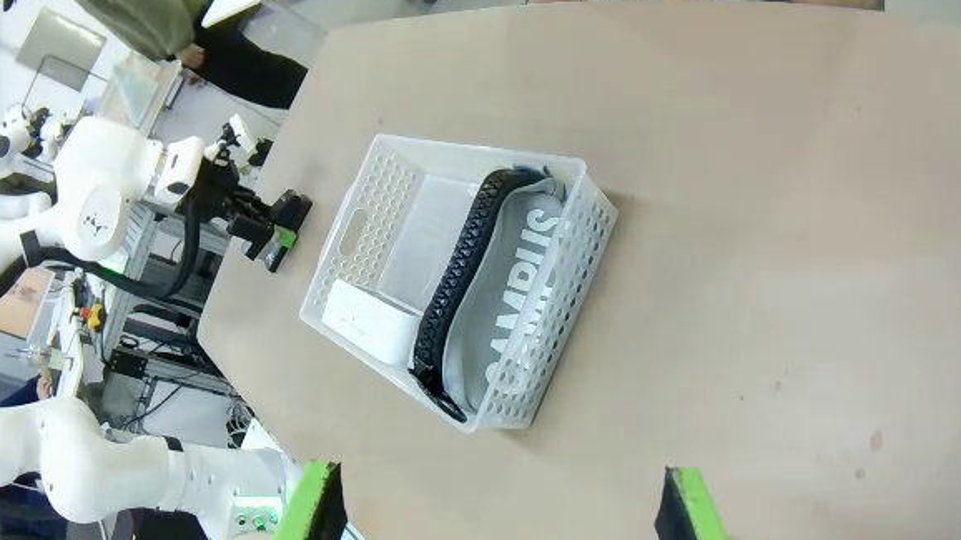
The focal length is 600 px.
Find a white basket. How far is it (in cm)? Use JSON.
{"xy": [409, 196], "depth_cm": 65.3}
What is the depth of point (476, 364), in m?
0.436
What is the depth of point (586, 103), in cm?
53.5
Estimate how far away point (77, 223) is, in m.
0.616
